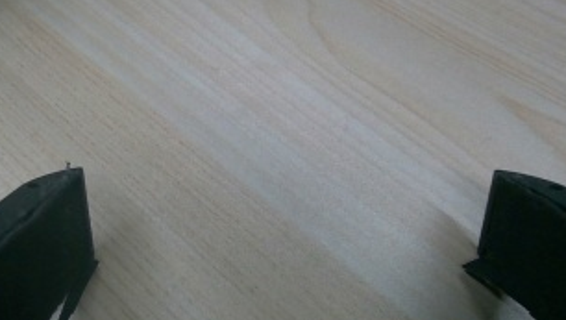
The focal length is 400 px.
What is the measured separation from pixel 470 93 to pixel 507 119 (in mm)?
13

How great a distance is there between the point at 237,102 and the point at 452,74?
69mm

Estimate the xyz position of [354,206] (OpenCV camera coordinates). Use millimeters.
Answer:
(19, 13, 114)

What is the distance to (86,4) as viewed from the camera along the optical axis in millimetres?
137

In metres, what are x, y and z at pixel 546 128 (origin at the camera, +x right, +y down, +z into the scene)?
(0.078, -0.009, 0.126)

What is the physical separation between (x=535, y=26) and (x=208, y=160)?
118mm

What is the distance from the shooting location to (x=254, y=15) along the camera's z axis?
0.456ft

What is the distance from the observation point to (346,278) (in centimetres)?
10.4

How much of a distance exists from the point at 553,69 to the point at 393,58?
0.165 ft

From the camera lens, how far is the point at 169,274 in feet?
0.334

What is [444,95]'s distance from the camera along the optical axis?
13.0 cm

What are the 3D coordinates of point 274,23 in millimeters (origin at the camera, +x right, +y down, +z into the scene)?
(-3, -47, 138)

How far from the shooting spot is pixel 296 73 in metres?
0.131

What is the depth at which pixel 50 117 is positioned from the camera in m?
0.120

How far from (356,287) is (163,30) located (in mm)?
102

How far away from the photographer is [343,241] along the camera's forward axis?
0.357 feet

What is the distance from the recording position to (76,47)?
130 mm
